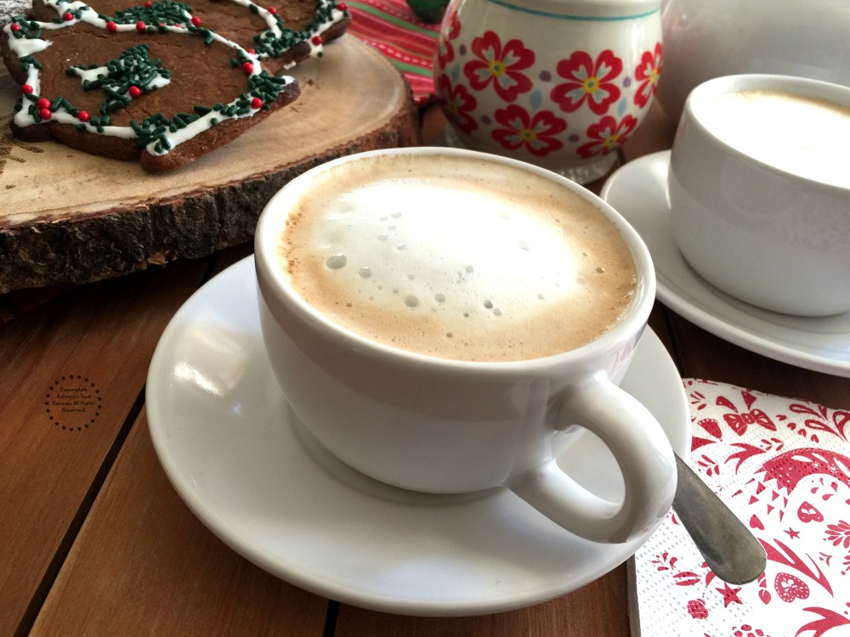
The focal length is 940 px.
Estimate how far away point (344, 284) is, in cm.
24.9
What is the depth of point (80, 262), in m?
0.316
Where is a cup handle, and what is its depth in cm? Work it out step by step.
Pixel: (630, 456)
Edge pixels: (587, 538), (626, 393)
Span in pixels = √((626 - 587)² + (538 - 393)²) = 150 px
Real span ≈ 3.7 cm
Distance = focal length · real span / span in pixels = 940 · 3.7 / 150 = 23.2 cm
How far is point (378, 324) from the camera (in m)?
0.240
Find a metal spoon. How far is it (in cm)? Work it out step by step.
Pixel: (717, 530)
Edge pixels: (677, 453), (753, 579)
Span in pixels = √((753 - 677)² + (579 - 453)²) = 147 px
Real span ≈ 4.0 cm
Distance = focal length · real span / span in pixels = 940 · 4.0 / 147 = 25.6 cm
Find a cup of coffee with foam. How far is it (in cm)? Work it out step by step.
Pixel: (462, 328)
Edge pixels: (272, 199), (673, 474)
Span in pixels = √((673 - 272)² + (474 - 199)²) = 486 px
Real span ≈ 12.8 cm
Distance = focal length · real span / span in pixels = 940 · 12.8 / 486 = 24.8 cm
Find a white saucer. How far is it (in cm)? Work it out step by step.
Pixel: (350, 508)
Edge pixels: (146, 406), (618, 563)
Span in pixels = √((618 - 146)² + (563 - 406)²) = 497 px
Real span ≈ 13.4 cm
Distance = focal length · real span / span in pixels = 940 · 13.4 / 497 = 25.3 cm
